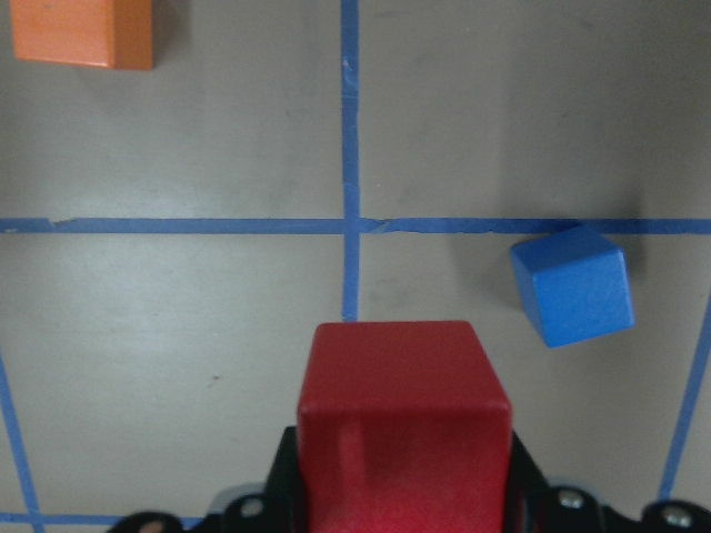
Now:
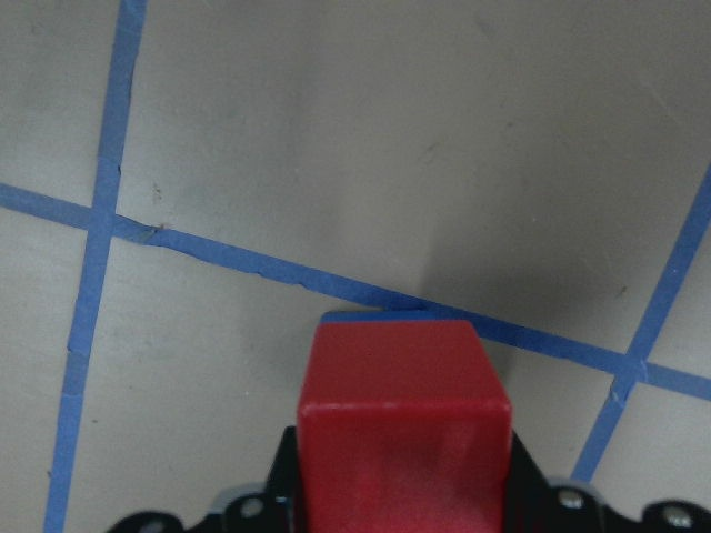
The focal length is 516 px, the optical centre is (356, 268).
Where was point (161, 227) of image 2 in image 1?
[392, 218]
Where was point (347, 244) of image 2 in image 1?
[518, 196]
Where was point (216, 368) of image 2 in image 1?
[443, 303]
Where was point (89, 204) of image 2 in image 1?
[342, 216]
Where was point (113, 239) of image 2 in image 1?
[362, 234]
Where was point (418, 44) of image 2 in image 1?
[543, 50]
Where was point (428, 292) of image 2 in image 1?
[580, 214]
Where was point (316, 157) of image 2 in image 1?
[487, 143]
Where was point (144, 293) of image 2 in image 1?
[387, 265]
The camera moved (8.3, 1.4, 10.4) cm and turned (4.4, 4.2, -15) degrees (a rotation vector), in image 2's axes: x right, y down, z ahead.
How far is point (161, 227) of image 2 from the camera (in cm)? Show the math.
Match in image 1: (392, 218)
Lens distortion: small
Without the rotation = (392, 218) rotated by (-4.4, -4.2, 15) degrees = (361, 263)
Disparity in x = 361 - 161 = 200 px
Pixels from centre = 361 - 356 = 5 px
Depth = (focal length · move right - pixels from centre · move ahead) / disparity = (516 · 8.3 - 5 · 10.4) / 200 = (4282.8 - 52) / 200 = 4230.8 / 200 = 21.2 cm
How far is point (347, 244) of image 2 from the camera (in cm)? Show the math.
Match in image 1: (518, 196)
Lens distortion: small
Without the rotation = (518, 196) rotated by (-4.4, -4.2, 15) degrees = (485, 275)
Disparity in x = 485 - 347 = 138 px
Pixels from centre = 485 - 356 = 129 px
Depth = (focal length · move right - pixels from centre · move ahead) / disparity = (516 · 8.3 - 129 · 10.4) / 138 = (4282.8 - 1341.6) / 138 = 2941.2 / 138 = 21.3 cm
